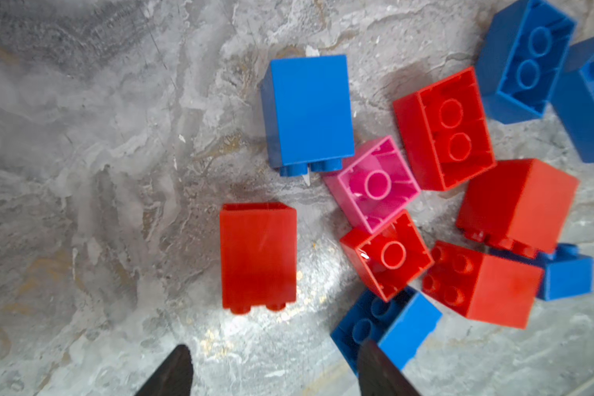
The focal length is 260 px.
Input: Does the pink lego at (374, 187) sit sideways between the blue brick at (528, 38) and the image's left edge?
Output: Yes.
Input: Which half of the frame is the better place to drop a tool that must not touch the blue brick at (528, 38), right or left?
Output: Left.
